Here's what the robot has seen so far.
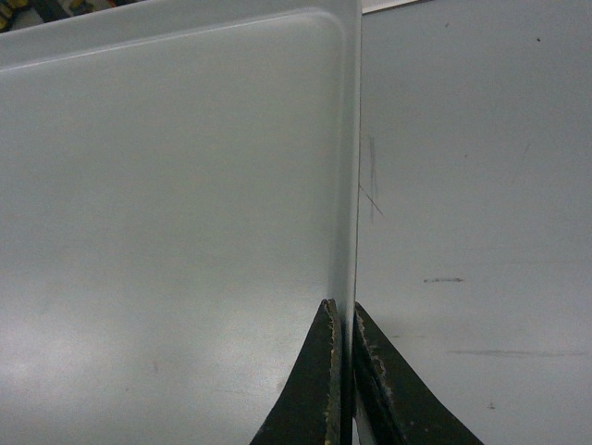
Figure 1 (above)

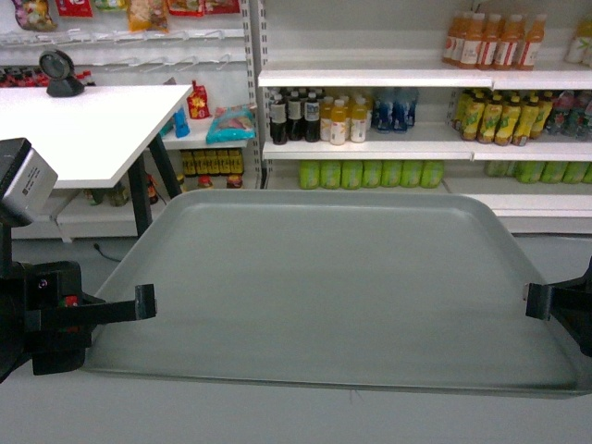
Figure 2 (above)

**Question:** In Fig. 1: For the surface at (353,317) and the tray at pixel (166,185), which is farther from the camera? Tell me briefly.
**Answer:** Looks like the tray at pixel (166,185).

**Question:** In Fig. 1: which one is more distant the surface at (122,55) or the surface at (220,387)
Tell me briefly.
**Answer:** That's the surface at (122,55).

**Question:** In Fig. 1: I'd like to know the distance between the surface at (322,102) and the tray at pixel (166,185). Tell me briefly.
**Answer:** I get 7.0 cm.

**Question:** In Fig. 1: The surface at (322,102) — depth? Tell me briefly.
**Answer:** 14.6 cm or so.

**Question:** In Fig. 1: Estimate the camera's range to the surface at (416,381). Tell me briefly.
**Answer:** Roughly 7.1 cm.

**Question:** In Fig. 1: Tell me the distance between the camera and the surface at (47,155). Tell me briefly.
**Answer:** Maybe 17.7 cm.

